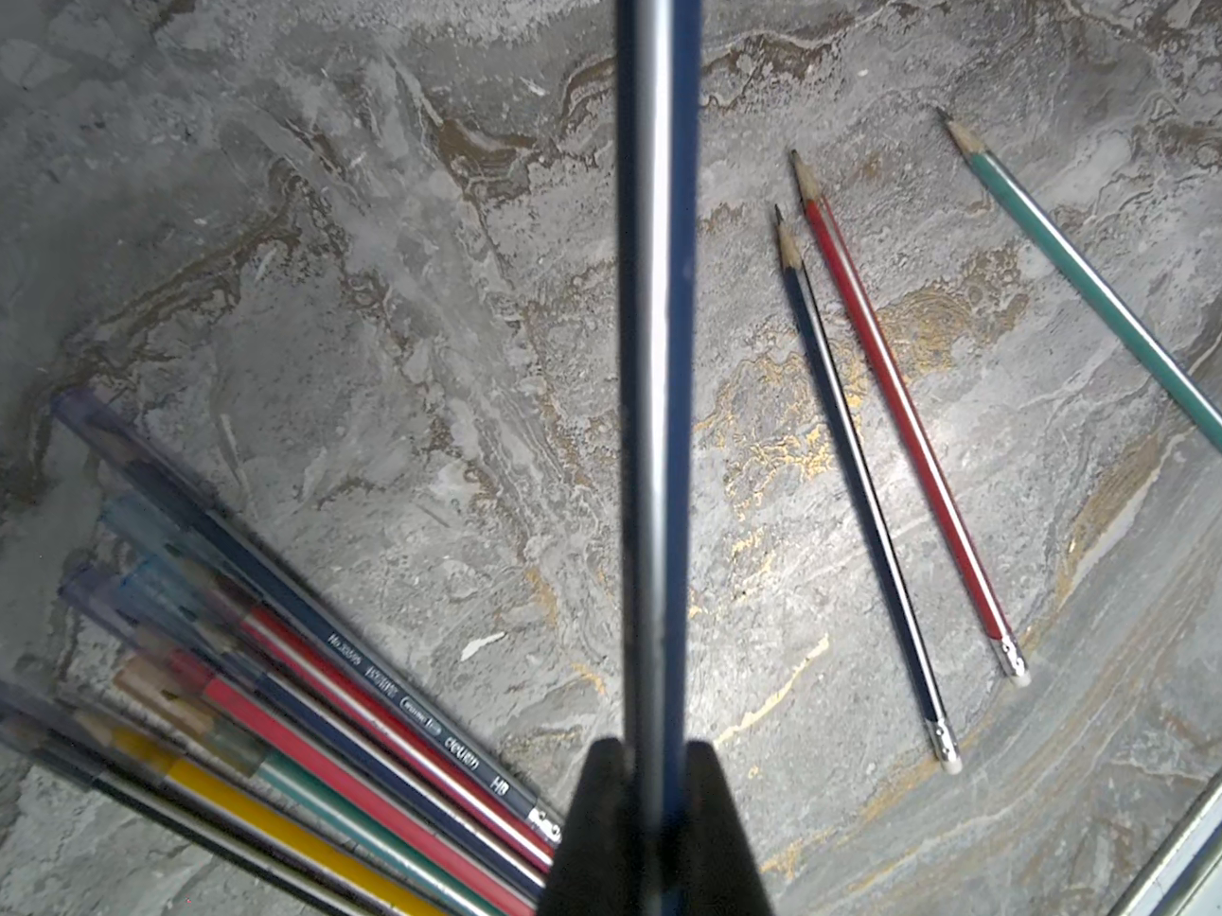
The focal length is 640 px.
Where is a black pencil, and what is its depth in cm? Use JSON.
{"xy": [865, 485], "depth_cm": 20.6}
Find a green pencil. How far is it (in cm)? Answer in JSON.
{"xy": [1119, 314], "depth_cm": 21.0}
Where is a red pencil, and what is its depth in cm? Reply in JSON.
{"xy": [909, 417], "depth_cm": 20.5}
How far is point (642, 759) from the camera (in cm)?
7.6
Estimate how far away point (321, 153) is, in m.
0.184
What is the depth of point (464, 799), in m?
0.199
